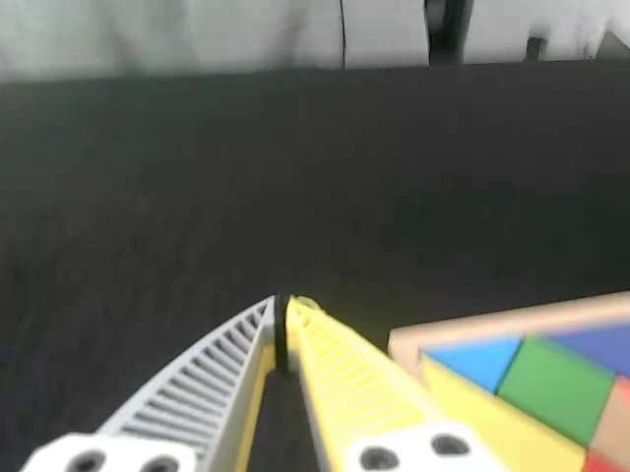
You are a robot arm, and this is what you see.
Looking through the camera, the spot at pixel <553, 96> is about 12 inches away.
The depth of the spot at pixel <429, 127> is 12 inches.
From the camera's viewpoint, the closer of the spot at pixel <573, 174> and the spot at pixel <466, 311> is the spot at pixel <466, 311>.
Between the spot at pixel <52, 193> and the spot at pixel <538, 369>, the greater distance from the camera belongs to the spot at pixel <52, 193>.
From the spot at pixel <429, 127> to the spot at pixel <466, 311> it is 5 inches.
The spot at pixel <422, 123> has a depth from the camera of 12 inches.
